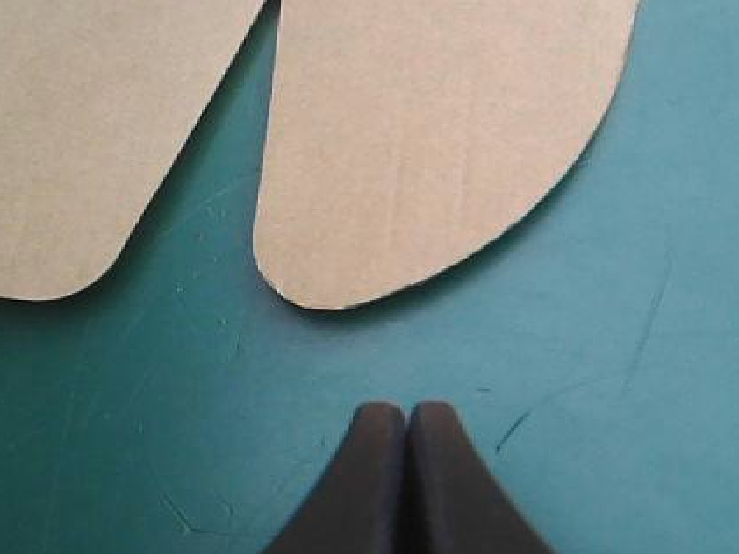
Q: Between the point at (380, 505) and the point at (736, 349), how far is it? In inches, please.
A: Around 5.3 inches.
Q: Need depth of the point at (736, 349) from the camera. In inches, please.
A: Around 7.7 inches.
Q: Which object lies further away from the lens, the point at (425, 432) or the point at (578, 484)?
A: The point at (578, 484).
